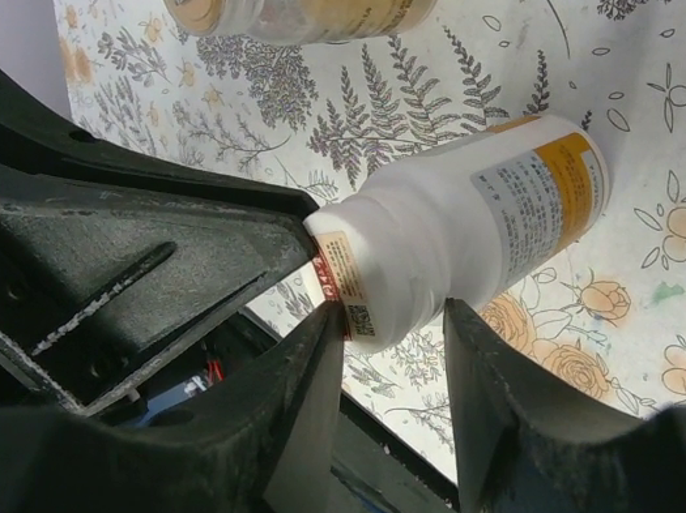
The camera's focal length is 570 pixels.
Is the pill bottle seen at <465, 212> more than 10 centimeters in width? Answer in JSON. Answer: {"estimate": false}
